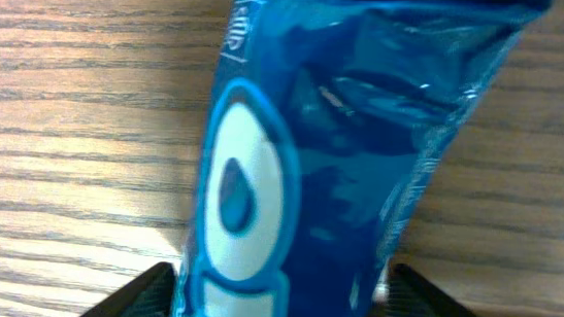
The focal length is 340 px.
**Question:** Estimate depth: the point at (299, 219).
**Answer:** roughly 6.9 cm

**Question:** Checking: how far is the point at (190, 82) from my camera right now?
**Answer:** roughly 9.1 cm

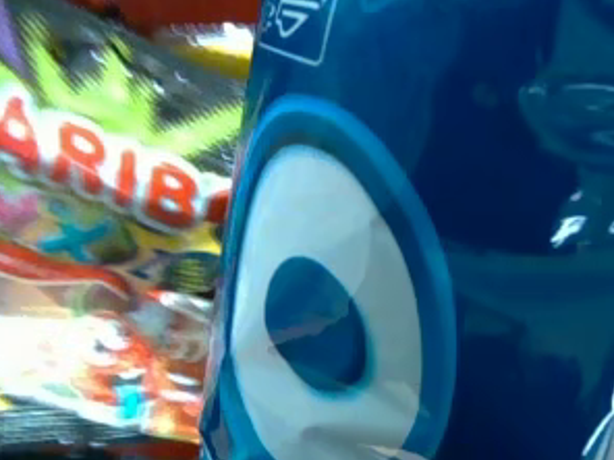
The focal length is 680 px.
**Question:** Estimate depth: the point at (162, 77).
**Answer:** roughly 16.7 cm

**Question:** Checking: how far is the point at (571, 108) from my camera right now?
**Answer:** roughly 4.6 cm

